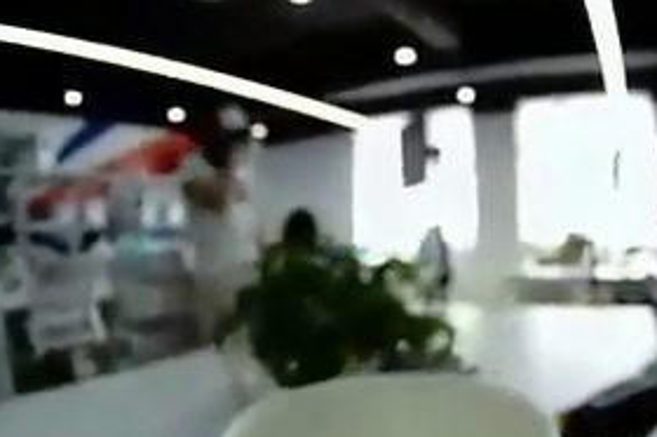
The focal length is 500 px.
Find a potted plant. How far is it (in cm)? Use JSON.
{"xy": [322, 313], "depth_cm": 74.0}
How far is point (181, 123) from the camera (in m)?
5.78
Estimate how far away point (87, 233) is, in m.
4.67
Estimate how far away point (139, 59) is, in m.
3.51
